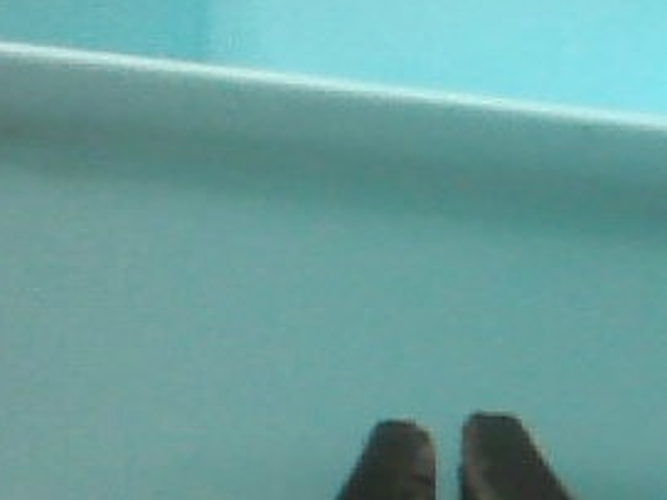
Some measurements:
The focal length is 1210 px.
(1) Checking: how far is the spot at pixel 124,486 from my camera right now? Spell it out.
Solution: Two hundred seventeen millimetres.
(2) Tell me how far into the scene the spot at pixel 11,48 sits, measured from the camera. Spell it out.
Solution: One hundred eighty-one millimetres.
(3) I'm trying to figure out how much farther back the spot at pixel 606,11 is than the spot at pixel 252,267. Any idea? Spell it out.
Solution: Two hundred sixty-six millimetres.
(4) Checking: how far is the spot at pixel 102,272 from my camera right now? Spell it out.
Solution: One hundred ninety-five millimetres.
(5) Identify whichever of the spot at pixel 478,444 and the spot at pixel 326,378 lies farther from the camera.
Solution: The spot at pixel 326,378.
